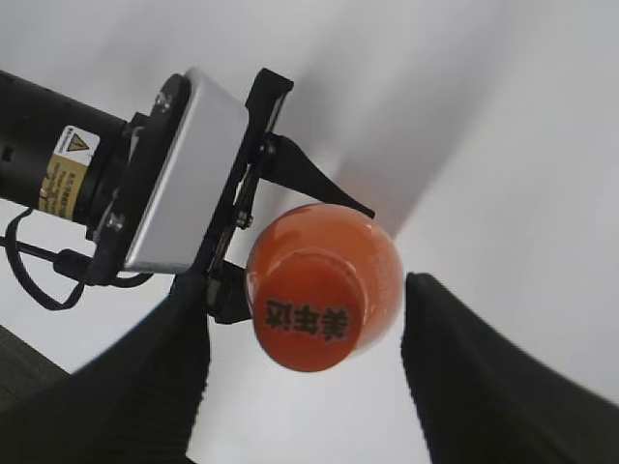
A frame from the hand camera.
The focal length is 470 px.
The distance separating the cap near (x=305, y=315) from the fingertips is 0.002 meters.
